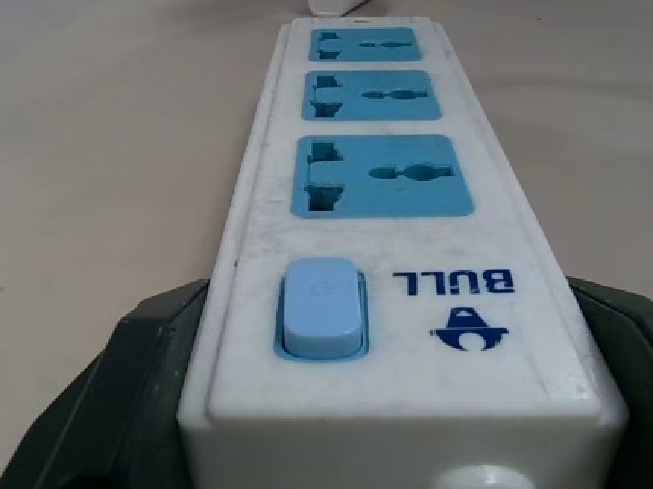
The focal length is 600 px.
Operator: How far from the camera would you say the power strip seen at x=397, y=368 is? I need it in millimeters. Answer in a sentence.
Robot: The power strip seen at x=397, y=368 has a depth from the camera of 75 mm.
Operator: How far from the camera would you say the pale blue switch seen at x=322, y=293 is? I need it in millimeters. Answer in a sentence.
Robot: The pale blue switch seen at x=322, y=293 has a depth from the camera of 81 mm.
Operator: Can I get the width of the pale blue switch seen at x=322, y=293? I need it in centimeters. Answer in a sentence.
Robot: Edge to edge, the pale blue switch seen at x=322, y=293 spans 1.0 cm.
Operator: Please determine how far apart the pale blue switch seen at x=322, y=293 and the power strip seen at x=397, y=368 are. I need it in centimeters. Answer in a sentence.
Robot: distance from the pale blue switch seen at x=322, y=293 to the power strip seen at x=397, y=368 is roughly 1.4 cm
